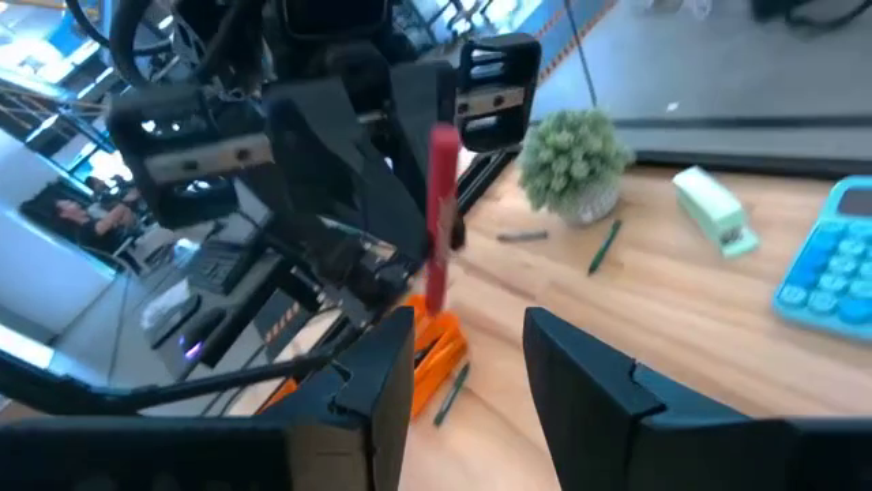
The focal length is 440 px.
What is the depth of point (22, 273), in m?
4.565
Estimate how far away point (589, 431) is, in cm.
7.3
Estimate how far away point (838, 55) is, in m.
1.668
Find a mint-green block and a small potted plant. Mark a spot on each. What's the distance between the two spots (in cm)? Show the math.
Mint-green block: pixel (715, 210), depth: about 44.2 cm
Small potted plant: pixel (572, 162), depth: about 53.3 cm
Offset in the image plane: about 13.4 cm
Depth offset = 53.3 - 44.2 = 9.1 cm
Distance = sqrt(offset in the image plane^2 + depth offset^2) = sqrt(13.4^2 + 9.1^2) = 16.2 cm
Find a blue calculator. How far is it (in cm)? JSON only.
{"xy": [831, 266], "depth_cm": 37.0}
